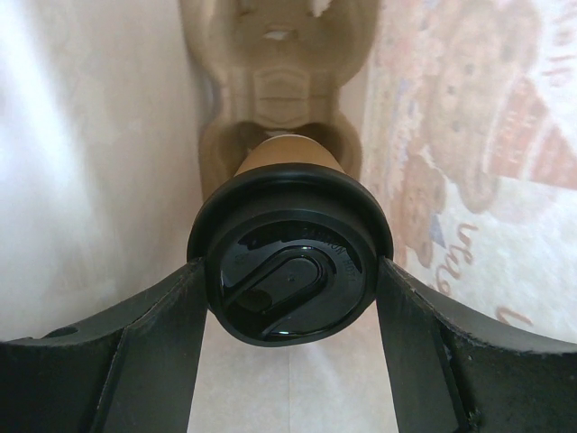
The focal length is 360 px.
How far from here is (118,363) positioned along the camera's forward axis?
0.071 meters

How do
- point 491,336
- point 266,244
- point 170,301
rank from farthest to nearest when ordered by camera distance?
point 266,244
point 170,301
point 491,336

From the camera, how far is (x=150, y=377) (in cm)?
8.6

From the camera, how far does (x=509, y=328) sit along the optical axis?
80mm

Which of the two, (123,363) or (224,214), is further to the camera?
(224,214)

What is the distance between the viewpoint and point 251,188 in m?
0.133

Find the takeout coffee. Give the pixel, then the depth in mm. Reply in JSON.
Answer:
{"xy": [290, 271], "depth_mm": 137}

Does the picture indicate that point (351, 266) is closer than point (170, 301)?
No

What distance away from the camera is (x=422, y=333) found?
0.094 m

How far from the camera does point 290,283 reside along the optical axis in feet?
0.462

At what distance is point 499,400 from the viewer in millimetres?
60

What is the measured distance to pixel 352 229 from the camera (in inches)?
5.05

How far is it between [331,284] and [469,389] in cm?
7.4

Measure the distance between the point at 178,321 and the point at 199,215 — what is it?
4.4 cm

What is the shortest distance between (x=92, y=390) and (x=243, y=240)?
0.073 m

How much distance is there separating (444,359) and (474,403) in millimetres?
14

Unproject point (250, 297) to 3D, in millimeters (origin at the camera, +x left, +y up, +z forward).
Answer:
(18, -30, 140)

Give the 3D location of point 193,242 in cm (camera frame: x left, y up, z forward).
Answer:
(4.0, -0.8, 13.9)

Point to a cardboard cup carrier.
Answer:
(270, 81)
